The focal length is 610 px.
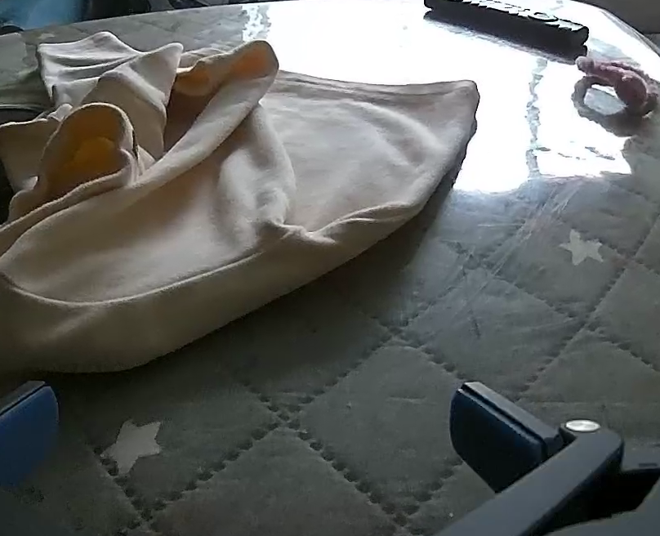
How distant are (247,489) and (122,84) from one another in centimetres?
22.0

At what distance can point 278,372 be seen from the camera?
21.2 centimetres

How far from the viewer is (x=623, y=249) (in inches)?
10.24

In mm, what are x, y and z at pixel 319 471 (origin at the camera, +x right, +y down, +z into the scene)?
(-2, 62, 180)

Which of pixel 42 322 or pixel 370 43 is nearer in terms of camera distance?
pixel 42 322

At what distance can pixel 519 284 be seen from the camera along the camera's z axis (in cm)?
24.4

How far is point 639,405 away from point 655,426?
1.0 centimetres

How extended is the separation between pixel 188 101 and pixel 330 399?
0.679ft

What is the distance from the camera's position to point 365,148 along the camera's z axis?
321 mm

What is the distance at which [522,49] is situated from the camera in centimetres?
47.7

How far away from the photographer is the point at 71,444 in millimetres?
185

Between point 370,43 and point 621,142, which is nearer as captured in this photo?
point 621,142

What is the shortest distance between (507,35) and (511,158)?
238mm

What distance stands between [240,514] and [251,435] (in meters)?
0.029

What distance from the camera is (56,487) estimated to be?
0.171 metres

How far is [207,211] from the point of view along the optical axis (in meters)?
0.251

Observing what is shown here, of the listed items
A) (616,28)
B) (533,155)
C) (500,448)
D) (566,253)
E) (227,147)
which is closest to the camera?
(500,448)

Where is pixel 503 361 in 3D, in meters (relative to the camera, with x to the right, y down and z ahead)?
(0.063, 0.034, 0.212)

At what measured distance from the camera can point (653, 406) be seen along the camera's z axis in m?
0.192

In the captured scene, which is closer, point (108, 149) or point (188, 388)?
point (188, 388)

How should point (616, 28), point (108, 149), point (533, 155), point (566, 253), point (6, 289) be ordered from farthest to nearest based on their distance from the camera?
point (616, 28), point (533, 155), point (566, 253), point (108, 149), point (6, 289)

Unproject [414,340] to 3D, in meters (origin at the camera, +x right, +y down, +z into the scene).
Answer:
(0.031, 0.026, 0.222)

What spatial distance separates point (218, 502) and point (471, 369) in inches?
3.84
